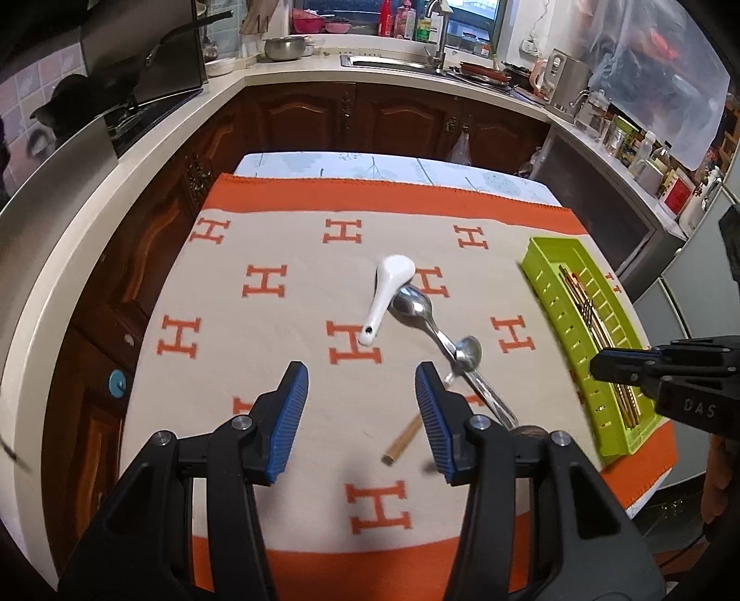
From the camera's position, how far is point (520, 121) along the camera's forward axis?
0.807 m

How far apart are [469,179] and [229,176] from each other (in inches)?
16.85

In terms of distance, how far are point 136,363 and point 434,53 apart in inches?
58.90

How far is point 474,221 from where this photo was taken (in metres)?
0.394

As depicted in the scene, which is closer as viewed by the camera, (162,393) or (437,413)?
(437,413)

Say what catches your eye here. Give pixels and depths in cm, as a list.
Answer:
- metal spoon (414, 301): 28.0 cm
- wooden-handled spoon (470, 352): 25.7 cm
- orange-and-beige H-patterned cloth (278, 241): 32.9 cm
- white ceramic spoon (386, 297): 27.9 cm
- green tray (536, 258): 31.4 cm
- white counter (139, 162): 27.6 cm

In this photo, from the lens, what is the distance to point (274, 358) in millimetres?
241

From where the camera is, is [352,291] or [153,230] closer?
[352,291]

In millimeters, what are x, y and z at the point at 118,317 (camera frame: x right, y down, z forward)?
(-328, 37, 276)

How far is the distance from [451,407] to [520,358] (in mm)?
225

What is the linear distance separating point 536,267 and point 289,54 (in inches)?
44.41

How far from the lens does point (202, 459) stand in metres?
0.063

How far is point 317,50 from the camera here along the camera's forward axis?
95.3 centimetres

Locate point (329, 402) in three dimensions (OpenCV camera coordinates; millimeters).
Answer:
(-27, 94, 223)

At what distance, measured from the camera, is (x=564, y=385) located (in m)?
0.244

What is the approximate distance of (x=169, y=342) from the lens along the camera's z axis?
232 mm

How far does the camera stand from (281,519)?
0.157m

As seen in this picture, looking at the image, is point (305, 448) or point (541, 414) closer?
point (305, 448)
